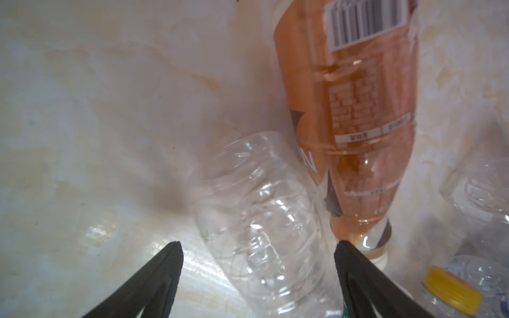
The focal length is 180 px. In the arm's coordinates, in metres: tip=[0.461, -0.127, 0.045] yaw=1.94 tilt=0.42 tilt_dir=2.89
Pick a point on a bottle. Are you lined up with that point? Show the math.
Bottle: at (258, 202)
Going straight down, the gripper lands at: (243, 221)
Offset right in the picture ≈ 0.011 m
Offset up in the picture ≈ 0.012 m
Picture right, in the arm's axes = (cos(yaw), sin(yaw)) = (cos(1.94), sin(1.94)) = (-0.361, 0.933)
Picture up, in the arm's axes = (-sin(yaw), cos(yaw)) = (-0.933, -0.361)
Move = offset right × picture right + offset up × picture up = 0.011 × (-0.361, 0.933) + 0.012 × (-0.933, -0.361) = (-0.015, 0.006) m
Target = tip + move = (0.461, -0.127) + (-0.015, 0.006) = (0.446, -0.121) m
Length of the move = √((-0.015)² + 0.006²) = 0.016 m
Lined up (within 0.02 m)? 0.016 < 0.02, so yes
